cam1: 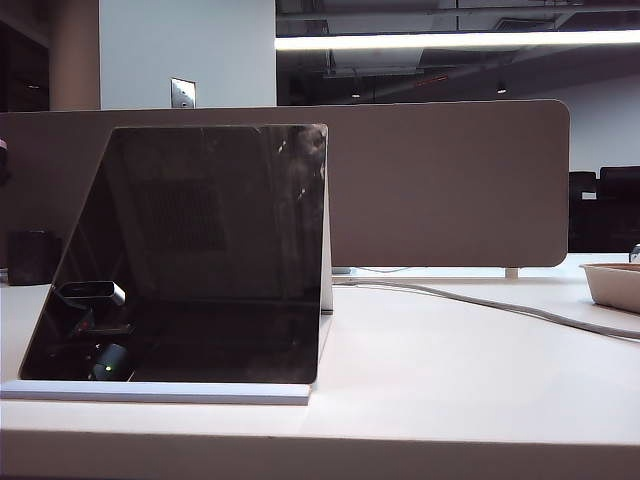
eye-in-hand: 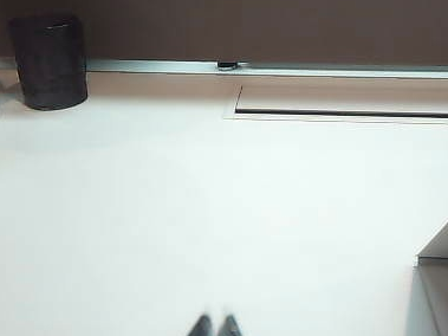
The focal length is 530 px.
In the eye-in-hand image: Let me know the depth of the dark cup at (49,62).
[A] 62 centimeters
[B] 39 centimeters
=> [A] 62 centimeters
